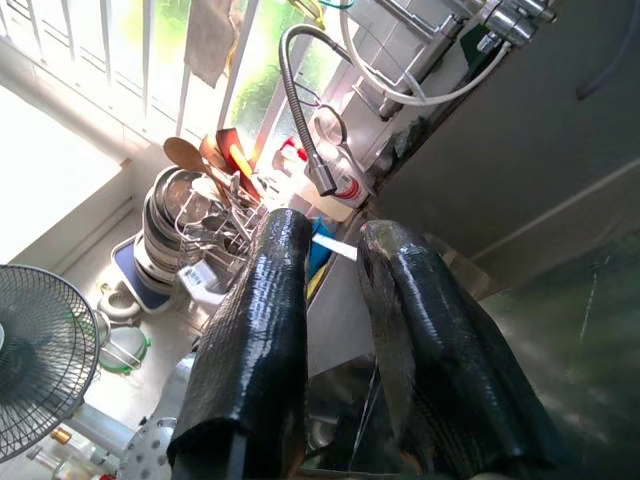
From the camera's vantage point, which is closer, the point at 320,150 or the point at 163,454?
the point at 163,454

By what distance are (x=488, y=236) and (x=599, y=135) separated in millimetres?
232

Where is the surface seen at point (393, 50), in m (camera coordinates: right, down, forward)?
(0.110, -0.262, 0.572)

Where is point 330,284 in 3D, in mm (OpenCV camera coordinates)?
(22, 84, 656)

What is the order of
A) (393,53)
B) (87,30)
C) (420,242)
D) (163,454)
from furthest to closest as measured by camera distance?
(87,30), (393,53), (163,454), (420,242)

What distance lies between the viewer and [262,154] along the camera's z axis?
3.046ft

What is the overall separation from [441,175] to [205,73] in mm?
558

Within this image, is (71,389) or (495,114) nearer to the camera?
(495,114)

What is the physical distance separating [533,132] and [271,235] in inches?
21.01

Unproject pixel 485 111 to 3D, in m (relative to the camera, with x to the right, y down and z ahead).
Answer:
(0.221, -0.159, 0.520)

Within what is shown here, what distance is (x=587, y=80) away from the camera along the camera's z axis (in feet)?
1.454

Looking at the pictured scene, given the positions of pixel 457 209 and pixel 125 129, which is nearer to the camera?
pixel 457 209

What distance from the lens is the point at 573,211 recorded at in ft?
1.744

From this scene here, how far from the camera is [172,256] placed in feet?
3.559

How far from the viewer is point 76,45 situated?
1.182m

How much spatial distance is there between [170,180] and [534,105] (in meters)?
0.797

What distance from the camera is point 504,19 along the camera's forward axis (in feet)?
1.080

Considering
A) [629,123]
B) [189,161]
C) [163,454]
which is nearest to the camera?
[163,454]

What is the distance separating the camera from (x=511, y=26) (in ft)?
1.093

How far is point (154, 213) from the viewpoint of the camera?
1046mm

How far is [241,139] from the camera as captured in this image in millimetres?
1014

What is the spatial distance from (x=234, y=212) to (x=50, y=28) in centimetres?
89.1

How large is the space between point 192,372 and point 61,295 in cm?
92.4
